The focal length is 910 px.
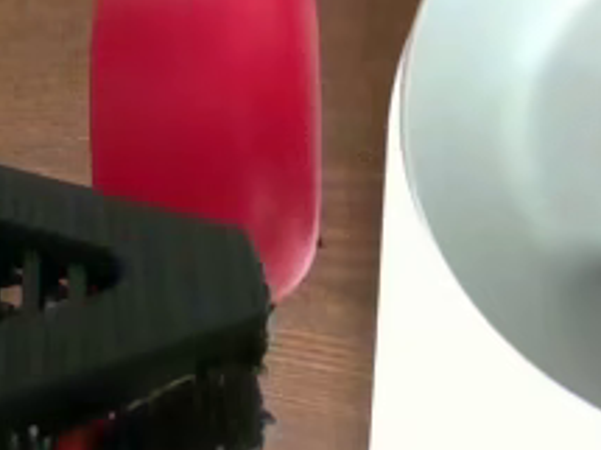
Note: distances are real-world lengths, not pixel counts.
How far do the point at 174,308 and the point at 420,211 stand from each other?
9.9 centimetres

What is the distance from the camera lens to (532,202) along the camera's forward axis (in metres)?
0.216

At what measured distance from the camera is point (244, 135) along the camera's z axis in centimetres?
10.9

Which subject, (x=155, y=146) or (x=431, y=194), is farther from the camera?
(x=431, y=194)

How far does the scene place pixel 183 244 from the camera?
96 mm

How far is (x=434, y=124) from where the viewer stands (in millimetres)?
191

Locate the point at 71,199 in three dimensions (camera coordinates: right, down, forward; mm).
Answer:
(-25, -3, 96)

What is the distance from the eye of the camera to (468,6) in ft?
0.627

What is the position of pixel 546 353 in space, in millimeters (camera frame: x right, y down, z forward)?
(43, 23, 183)

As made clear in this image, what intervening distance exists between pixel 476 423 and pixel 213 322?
166mm

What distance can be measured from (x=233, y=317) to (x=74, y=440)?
0.019m

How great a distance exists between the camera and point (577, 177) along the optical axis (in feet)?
0.710

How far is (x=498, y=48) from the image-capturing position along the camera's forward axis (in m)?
0.207

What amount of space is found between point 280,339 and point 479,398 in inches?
2.60

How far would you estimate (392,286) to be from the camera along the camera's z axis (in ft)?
0.817

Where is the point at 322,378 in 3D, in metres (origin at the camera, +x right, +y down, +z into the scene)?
(0.005, 0.045, 0.281)

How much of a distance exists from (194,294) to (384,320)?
0.533ft

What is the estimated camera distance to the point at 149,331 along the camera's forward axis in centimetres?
8.7

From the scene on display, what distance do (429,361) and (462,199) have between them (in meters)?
0.064
